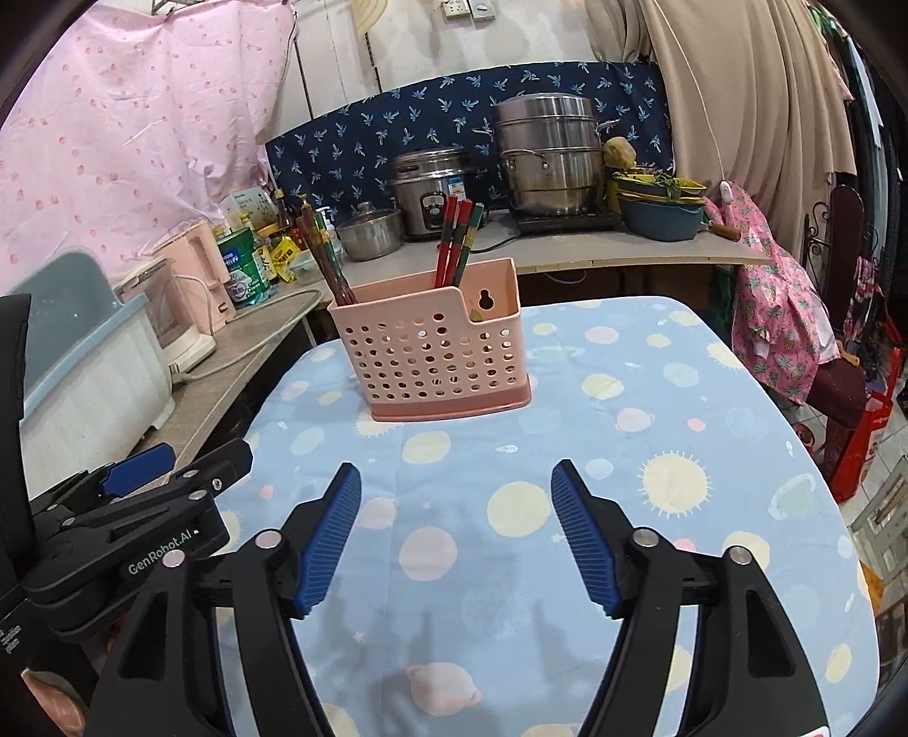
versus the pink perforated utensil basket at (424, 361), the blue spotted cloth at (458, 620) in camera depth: closer
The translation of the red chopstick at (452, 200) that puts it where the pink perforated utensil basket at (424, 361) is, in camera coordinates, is 29 mm left, 125 mm down and 95 mm forward.
